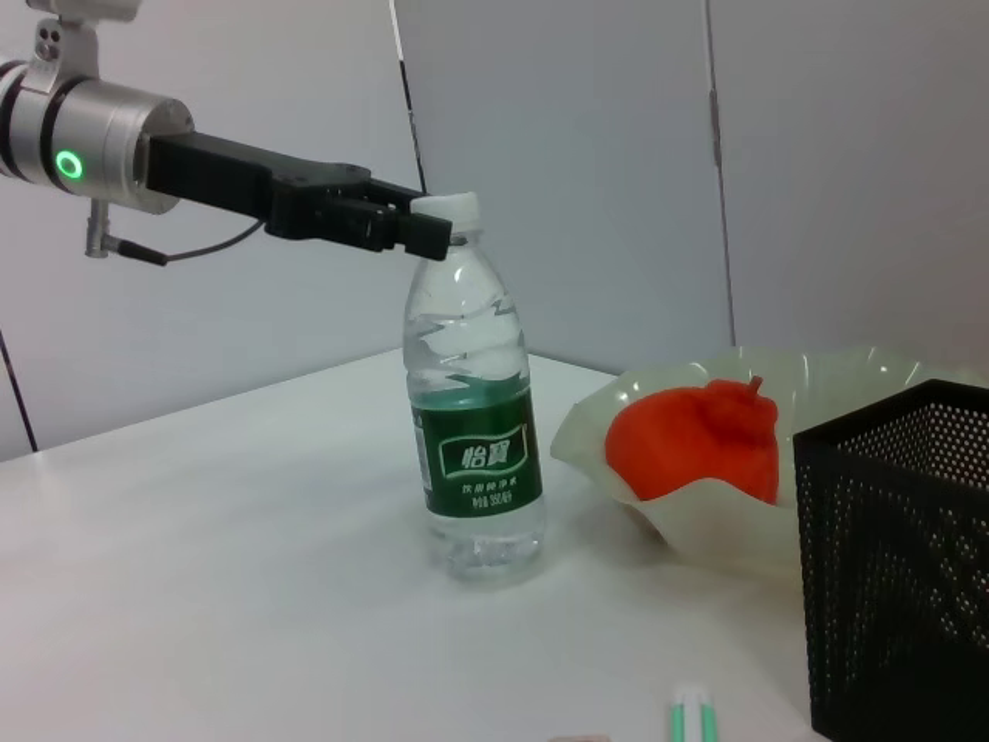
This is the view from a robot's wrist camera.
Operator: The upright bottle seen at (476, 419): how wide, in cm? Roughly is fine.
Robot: 6
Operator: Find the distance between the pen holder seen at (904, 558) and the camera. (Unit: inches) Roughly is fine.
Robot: 11
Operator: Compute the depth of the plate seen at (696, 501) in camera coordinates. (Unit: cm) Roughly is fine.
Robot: 40
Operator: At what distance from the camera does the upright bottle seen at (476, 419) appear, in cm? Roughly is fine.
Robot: 43
